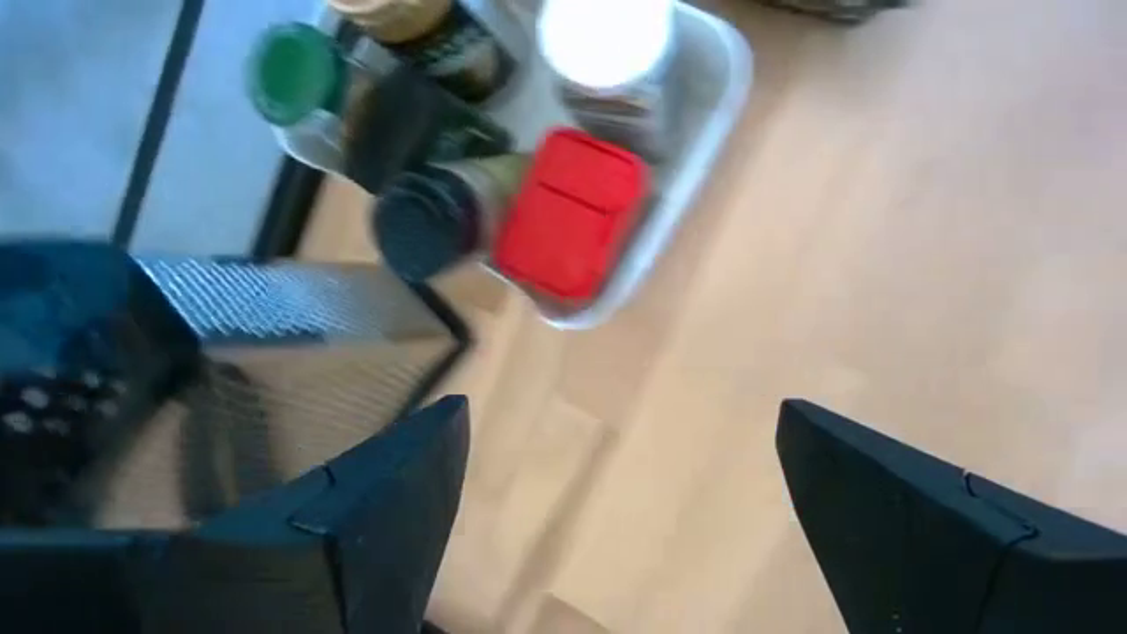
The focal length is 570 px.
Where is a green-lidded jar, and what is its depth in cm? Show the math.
Position in the image: (289, 71)
Edges: (253, 71), (344, 77)
Size in pixels = sqrt((344 - 253)^2 + (77 - 71)^2) = 91 px
True size: about 4.0 cm
Distance = focal length * true size / size in pixels = 570 * 4.0 / 91 = 25.1 cm
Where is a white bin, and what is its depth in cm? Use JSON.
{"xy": [678, 168], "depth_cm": 23.8}
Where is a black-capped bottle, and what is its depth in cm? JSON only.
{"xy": [419, 224], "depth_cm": 22.9}
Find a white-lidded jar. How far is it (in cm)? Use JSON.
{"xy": [604, 36], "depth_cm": 20.1}
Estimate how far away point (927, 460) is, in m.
0.077
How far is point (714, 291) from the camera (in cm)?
30.0
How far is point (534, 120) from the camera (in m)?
0.322
